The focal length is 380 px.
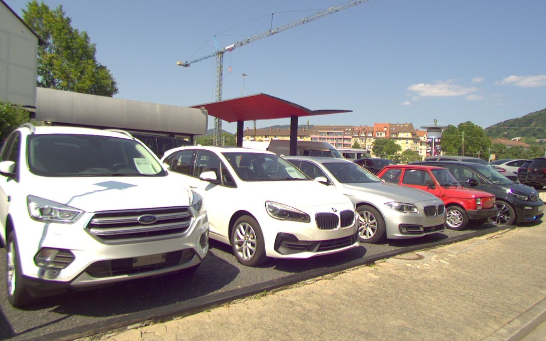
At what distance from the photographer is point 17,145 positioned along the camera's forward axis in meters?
5.83

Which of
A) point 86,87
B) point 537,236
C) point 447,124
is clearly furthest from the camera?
point 86,87

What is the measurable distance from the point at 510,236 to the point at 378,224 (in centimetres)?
351

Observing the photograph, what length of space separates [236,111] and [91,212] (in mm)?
20462

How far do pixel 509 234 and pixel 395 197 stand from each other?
11.9ft

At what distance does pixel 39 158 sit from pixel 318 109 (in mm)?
17355

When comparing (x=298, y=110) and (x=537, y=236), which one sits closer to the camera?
(x=537, y=236)

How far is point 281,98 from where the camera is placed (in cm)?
1913

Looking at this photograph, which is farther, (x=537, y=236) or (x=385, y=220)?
(x=537, y=236)

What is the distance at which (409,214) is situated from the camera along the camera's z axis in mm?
6195

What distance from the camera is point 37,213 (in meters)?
3.13

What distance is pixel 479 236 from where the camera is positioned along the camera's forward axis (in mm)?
7506

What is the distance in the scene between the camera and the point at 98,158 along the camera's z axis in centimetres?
509

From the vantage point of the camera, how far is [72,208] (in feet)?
10.3

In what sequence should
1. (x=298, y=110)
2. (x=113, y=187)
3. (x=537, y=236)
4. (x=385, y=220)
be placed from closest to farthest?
(x=113, y=187) < (x=385, y=220) < (x=537, y=236) < (x=298, y=110)

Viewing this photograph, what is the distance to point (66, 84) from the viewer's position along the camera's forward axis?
40575 millimetres

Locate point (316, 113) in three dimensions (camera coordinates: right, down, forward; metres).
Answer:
(2.75, -3.45, 24.13)

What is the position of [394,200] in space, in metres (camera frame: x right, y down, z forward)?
(2.02, 0.48, 6.38)

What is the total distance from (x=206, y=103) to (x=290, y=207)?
1848 cm

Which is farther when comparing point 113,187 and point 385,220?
point 385,220

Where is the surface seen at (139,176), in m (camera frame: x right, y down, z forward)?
(-1.42, 0.06, 4.05)

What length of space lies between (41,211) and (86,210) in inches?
16.7

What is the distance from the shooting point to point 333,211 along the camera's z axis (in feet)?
16.1
